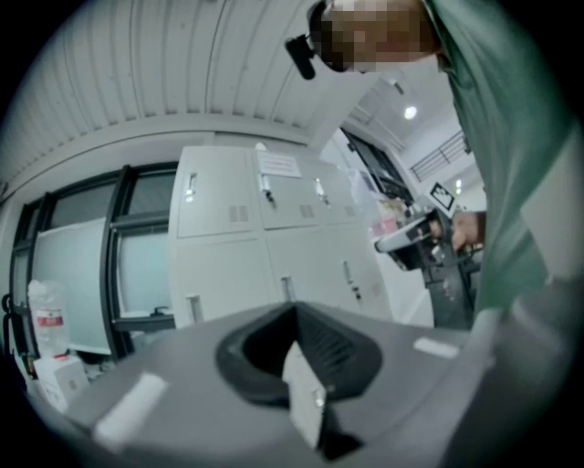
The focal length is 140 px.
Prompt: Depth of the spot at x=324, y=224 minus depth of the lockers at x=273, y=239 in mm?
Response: 126 mm

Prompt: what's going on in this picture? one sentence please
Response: a fisheye view of a room with pale metal lockers and dark-framed windows, where someone in a green top is standing on the right holding a device with a black and white marker on it.

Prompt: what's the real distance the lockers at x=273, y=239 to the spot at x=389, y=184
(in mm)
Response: 4112 mm

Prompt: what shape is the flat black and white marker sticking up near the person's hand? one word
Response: square

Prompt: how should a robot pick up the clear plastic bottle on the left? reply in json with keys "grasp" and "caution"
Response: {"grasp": "close the gripper around the sides of the bottle and lift it straight up", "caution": "squeeze gently, since thin plastic can crumple, and keep it upright in case there's liquid inside"}

